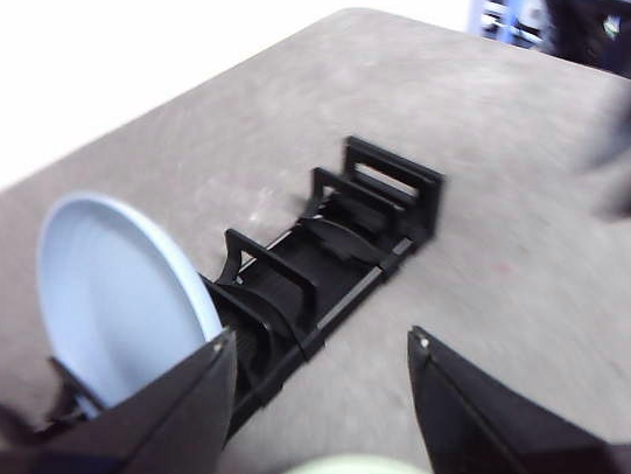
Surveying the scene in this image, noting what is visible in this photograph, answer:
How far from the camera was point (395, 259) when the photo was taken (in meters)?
0.50

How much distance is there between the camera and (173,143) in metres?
0.69

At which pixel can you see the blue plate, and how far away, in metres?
(116, 295), 0.386 metres

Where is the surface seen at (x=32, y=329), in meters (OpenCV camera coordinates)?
(-0.259, 0.085, 0.490)

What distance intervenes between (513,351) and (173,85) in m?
0.59

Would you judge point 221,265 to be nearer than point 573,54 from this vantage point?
Yes

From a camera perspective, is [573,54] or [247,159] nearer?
[247,159]

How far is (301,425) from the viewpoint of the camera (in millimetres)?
412

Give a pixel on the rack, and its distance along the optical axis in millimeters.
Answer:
(291, 279), 433 millimeters

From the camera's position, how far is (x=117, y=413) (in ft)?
0.27

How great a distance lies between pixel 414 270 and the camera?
1.704 ft

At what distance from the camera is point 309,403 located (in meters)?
0.42

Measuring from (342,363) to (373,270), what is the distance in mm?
95

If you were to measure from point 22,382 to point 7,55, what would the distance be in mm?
359

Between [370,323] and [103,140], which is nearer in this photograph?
[370,323]

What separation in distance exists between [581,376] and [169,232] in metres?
0.42

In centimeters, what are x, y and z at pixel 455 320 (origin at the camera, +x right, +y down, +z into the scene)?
(12.6, 7.5, 47.4)

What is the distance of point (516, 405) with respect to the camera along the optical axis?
0.287 ft

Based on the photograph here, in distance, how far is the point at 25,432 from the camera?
35.6cm
